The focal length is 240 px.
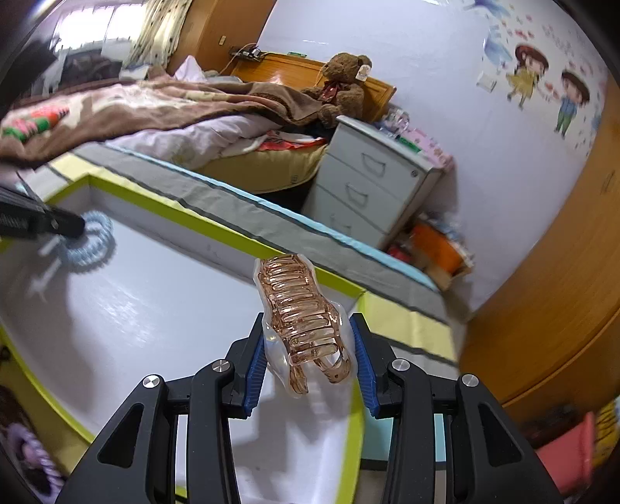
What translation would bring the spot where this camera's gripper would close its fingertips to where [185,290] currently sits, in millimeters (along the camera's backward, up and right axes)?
(-17, 16, -84)

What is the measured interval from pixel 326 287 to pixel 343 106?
988 mm

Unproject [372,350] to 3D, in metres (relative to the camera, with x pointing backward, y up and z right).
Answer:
(-0.085, -0.035, 0.025)

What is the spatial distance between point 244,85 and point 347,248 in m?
1.160

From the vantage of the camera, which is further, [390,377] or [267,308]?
[267,308]

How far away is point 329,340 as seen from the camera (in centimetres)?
9.6

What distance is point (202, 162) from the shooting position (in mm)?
552

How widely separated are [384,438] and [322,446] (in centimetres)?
4.6

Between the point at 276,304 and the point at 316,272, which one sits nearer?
the point at 276,304

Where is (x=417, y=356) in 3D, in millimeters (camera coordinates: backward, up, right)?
(-180, -83, 95)

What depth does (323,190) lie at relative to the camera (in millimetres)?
948

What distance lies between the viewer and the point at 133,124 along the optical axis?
0.425 metres

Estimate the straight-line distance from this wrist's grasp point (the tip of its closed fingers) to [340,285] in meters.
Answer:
0.049

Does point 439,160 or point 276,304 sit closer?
point 276,304

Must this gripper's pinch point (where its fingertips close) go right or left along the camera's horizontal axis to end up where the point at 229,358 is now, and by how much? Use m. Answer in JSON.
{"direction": "left", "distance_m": 0.031}

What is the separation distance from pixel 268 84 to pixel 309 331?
114.1 cm

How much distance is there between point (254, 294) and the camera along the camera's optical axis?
0.549 feet

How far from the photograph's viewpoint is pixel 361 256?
0.258 metres

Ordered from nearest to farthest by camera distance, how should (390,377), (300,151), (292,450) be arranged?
(390,377) < (292,450) < (300,151)

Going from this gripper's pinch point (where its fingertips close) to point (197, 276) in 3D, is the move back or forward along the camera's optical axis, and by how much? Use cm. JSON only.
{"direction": "forward", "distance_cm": 3.0}

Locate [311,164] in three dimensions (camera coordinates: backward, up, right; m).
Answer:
(-0.901, 0.383, 0.014)

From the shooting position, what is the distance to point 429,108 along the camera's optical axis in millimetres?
928

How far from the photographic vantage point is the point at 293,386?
0.089m

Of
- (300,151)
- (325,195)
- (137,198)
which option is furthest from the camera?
(325,195)

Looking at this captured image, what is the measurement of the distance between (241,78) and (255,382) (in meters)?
2.188

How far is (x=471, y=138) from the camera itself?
0.855 metres

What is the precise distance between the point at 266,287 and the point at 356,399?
0.250 feet
